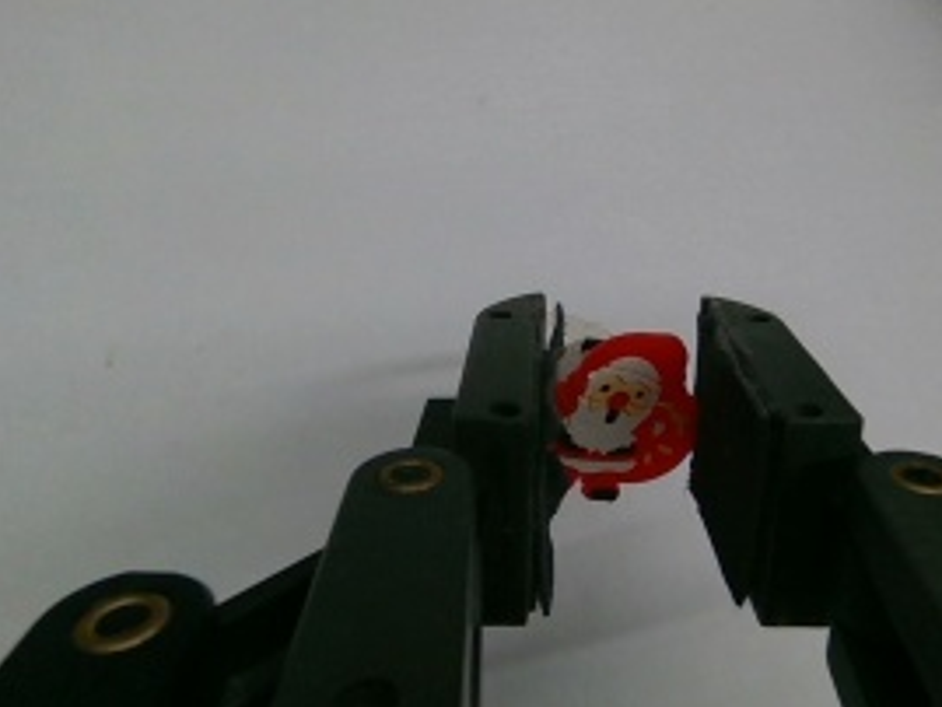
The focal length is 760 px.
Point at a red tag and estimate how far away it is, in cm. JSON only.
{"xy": [625, 400], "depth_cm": 10.2}
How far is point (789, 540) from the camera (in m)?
0.08
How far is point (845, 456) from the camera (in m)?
0.08
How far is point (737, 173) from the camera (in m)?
0.20
